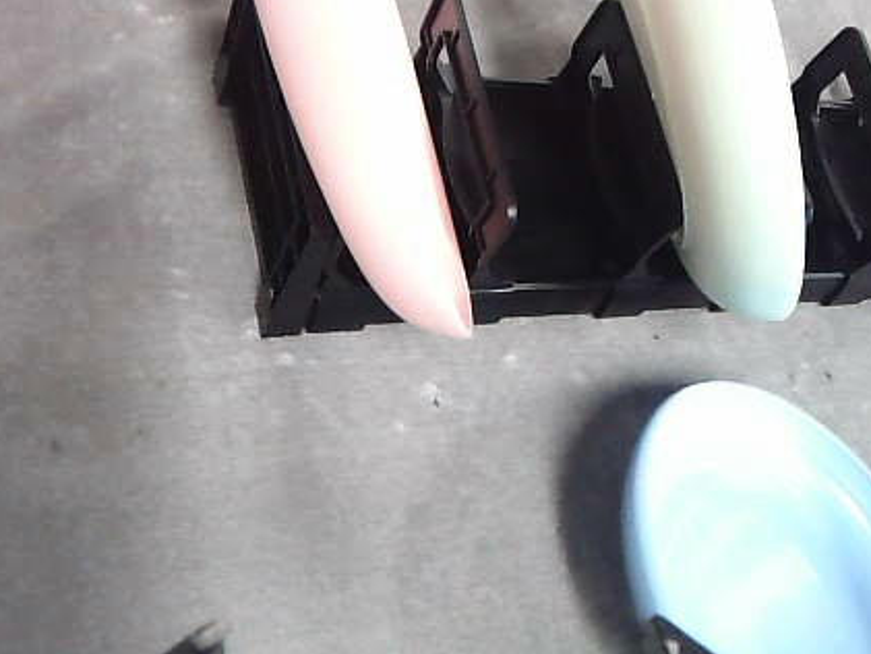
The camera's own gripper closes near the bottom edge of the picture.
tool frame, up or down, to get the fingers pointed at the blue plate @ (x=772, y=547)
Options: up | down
down
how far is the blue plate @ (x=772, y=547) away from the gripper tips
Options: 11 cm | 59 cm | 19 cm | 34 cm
34 cm
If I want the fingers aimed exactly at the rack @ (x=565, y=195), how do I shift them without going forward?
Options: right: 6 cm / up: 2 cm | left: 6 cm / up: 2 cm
right: 6 cm / up: 2 cm
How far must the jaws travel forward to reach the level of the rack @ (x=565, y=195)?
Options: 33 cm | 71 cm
33 cm
